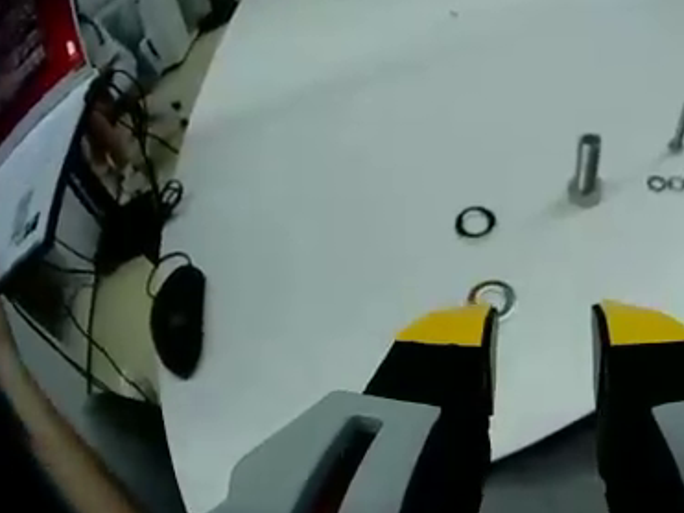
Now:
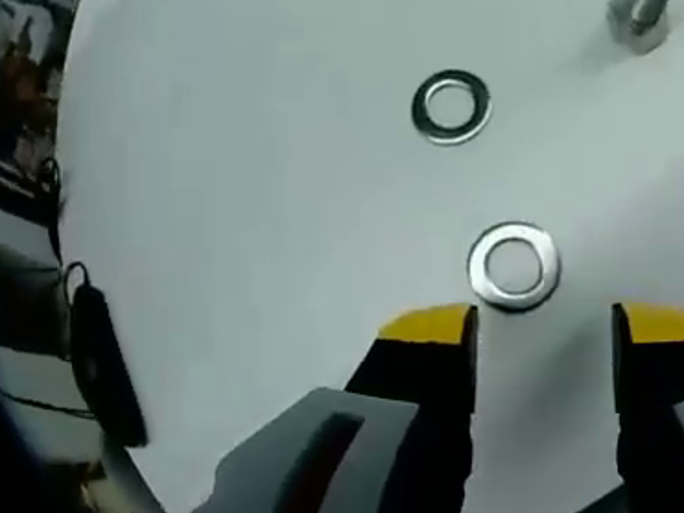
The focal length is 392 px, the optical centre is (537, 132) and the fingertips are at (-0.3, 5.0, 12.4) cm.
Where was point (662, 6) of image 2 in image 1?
[593, 183]
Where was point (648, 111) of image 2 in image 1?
[581, 239]
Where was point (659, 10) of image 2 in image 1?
[591, 185]
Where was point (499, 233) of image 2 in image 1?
[489, 286]
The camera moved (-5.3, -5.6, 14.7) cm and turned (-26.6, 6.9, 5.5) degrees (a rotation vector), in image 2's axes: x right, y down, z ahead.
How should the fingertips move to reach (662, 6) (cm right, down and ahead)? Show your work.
Same point in image 1: (593, 183)
Lens distortion: too large to triangulate
Estimated depth ≈ 16.6 cm
Right of the camera ≈ 5.7 cm
Down from the camera ≈ -5.8 cm
Offset = (right, down, depth) - fingertips = (5.7, -5.8, 16.6) - (-0.3, 5.0, 12.4) = (6.0, -10.8, 4.2) cm
Between the fingers? no
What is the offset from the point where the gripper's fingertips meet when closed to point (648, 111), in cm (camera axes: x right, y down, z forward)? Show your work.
Same point in image 1: (581, 239)
Lens distortion: small
Without the rotation = (581, 239) rotated by (26.6, -6.9, -5.5) degrees = (534, 51)
Shift in x = 534 - 648 = -114 px
Pixels from centre = 534 - 537 = -3 px
Depth = (focal length × move right - pixels from centre × move ahead) / shift = (392 × (-5.3) - (-3) × 14.7) / (-114) = (-2077.6 - (-44.1)) / (-114) = -2033.5 / (-114) = 17.8 cm
Right of the camera = (x - centre x) × depth / focal length = (648 - 537) × 17.8 / 392 = 5.0 cm
Down from the camera = (y - centre y) × depth / focal length = (111 - 132) × 17.8 / 392 = -1.0 cm
Offset = (right, down, depth) - fingertips = (5.0, -1.0, 17.8) - (-0.3, 5.0, 12.4) = (5.3, -6.0, 5.4) cm
Between the fingers? no
